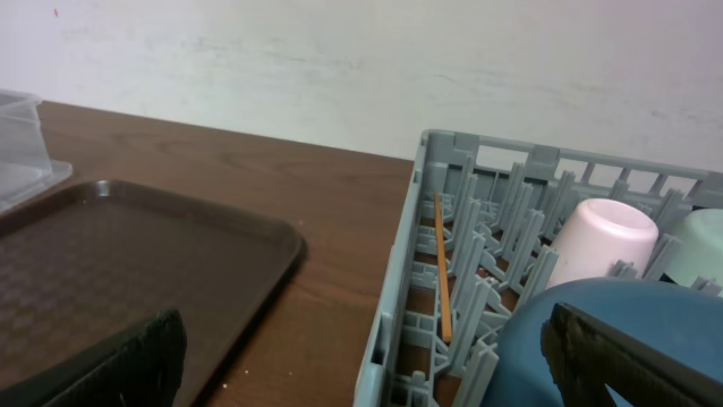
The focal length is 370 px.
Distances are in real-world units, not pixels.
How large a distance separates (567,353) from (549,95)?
53.0cm

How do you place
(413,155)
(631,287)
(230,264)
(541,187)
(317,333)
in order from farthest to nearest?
1. (413,155)
2. (541,187)
3. (230,264)
4. (317,333)
5. (631,287)

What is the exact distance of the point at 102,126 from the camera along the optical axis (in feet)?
2.081

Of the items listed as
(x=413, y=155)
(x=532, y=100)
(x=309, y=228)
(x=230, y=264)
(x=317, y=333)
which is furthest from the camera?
(x=413, y=155)

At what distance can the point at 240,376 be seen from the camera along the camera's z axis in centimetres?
25.7

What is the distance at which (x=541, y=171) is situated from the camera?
45.3 cm

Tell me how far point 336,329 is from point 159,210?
0.865ft

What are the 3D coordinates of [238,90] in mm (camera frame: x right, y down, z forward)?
(-213, -196, 632)

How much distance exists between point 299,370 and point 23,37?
33.06 inches

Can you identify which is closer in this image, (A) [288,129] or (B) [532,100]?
(B) [532,100]

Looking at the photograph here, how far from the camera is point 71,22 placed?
0.641 metres

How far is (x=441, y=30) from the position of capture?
522mm

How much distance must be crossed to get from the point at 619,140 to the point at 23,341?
2.310 feet

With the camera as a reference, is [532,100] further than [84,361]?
Yes

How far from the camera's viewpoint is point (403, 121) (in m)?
0.594

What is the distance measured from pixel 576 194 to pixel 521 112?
0.159 meters

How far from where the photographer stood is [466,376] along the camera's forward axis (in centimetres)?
20.4

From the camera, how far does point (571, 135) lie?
54.6 centimetres

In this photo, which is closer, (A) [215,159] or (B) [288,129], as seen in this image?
(A) [215,159]

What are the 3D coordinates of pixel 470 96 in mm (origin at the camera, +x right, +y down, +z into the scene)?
(164, -161, 554)

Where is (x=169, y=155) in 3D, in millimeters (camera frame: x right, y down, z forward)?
(-294, -73, 556)

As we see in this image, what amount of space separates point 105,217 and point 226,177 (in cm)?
15.6

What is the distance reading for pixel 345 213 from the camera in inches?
18.09
